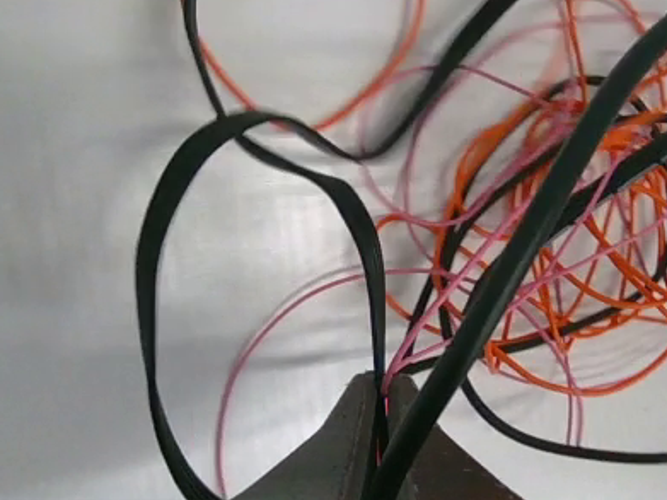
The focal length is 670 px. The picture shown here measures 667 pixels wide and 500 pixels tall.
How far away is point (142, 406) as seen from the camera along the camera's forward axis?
17.5 centimetres

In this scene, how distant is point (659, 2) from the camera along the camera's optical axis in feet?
0.77

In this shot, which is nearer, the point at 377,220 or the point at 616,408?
the point at 377,220

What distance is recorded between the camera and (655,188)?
0.768 feet

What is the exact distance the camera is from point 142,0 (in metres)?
0.17

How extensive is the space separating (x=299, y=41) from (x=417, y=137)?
0.04m

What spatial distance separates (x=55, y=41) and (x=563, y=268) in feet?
0.53

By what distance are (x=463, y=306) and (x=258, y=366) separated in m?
0.07

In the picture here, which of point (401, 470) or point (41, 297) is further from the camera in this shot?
point (41, 297)

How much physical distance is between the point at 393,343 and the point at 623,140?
0.344 ft

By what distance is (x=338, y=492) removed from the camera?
0.265ft

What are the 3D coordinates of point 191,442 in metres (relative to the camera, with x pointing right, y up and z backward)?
(-0.038, -0.052, -0.180)

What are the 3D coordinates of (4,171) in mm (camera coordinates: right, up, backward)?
(-76, 18, -163)

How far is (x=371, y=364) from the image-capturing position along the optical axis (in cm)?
19.8

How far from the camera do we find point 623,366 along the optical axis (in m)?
0.24

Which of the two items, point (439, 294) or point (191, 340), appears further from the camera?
point (439, 294)

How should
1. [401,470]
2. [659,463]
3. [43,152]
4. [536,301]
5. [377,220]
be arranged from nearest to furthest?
[401,470] < [43,152] < [377,220] < [536,301] < [659,463]

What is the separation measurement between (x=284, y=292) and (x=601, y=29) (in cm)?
14.0

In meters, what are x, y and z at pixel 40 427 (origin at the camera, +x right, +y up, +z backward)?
(-0.072, -0.044, -0.166)

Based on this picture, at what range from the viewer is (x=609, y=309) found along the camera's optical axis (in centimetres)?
22.9

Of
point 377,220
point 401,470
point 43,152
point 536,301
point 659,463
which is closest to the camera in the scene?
point 401,470

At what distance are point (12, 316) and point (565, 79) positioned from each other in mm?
178

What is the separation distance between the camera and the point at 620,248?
232 millimetres
